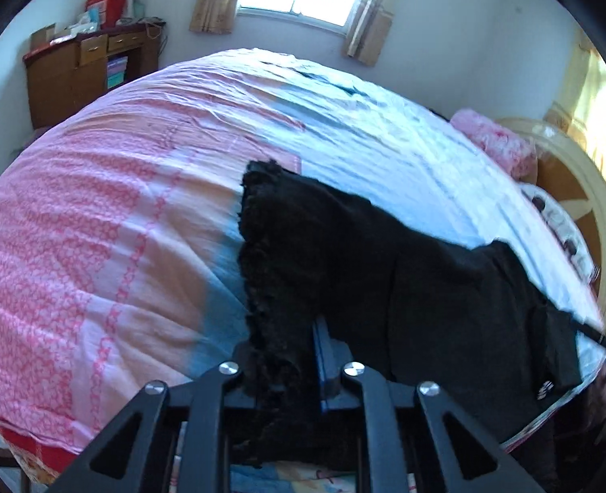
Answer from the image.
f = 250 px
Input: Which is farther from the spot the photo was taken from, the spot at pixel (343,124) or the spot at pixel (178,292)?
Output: the spot at pixel (343,124)
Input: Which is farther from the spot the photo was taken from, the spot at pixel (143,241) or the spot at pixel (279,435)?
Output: the spot at pixel (143,241)
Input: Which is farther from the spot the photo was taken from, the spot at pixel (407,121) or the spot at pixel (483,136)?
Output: the spot at pixel (483,136)
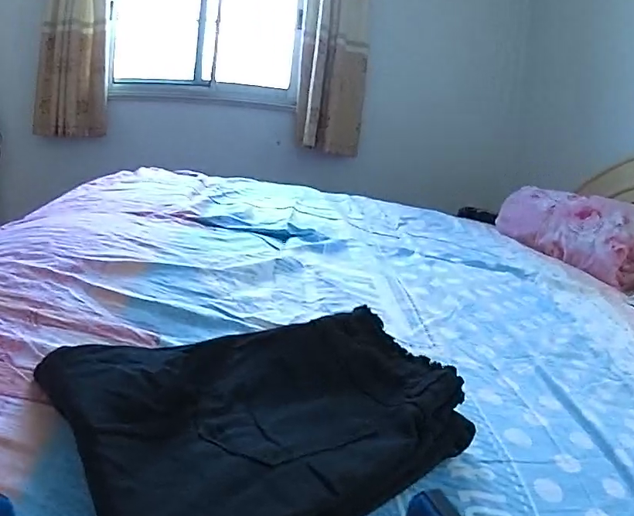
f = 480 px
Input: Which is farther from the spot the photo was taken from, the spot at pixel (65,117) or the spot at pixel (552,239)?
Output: the spot at pixel (65,117)
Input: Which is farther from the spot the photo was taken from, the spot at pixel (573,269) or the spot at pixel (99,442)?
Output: the spot at pixel (573,269)
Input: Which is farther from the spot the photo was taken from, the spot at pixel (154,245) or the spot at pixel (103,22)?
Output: the spot at pixel (103,22)
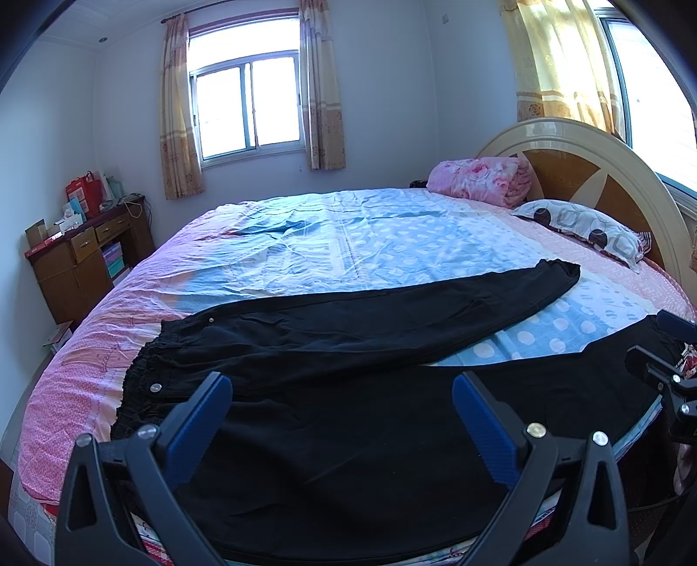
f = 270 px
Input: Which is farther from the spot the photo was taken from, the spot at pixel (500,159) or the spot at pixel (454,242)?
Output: the spot at pixel (500,159)
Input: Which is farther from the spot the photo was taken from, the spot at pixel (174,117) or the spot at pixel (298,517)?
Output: the spot at pixel (174,117)
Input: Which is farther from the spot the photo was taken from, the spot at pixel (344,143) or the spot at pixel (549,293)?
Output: the spot at pixel (344,143)
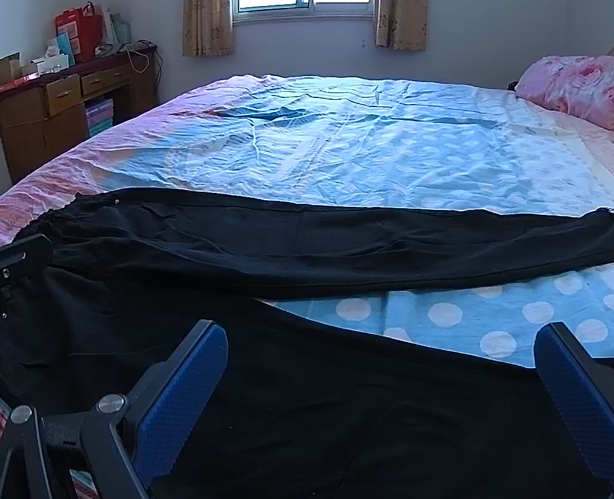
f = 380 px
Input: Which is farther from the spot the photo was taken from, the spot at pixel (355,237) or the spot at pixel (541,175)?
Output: the spot at pixel (541,175)
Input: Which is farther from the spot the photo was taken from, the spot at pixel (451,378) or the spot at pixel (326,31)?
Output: the spot at pixel (326,31)
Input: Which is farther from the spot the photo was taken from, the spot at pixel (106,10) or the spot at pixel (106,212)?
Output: the spot at pixel (106,10)
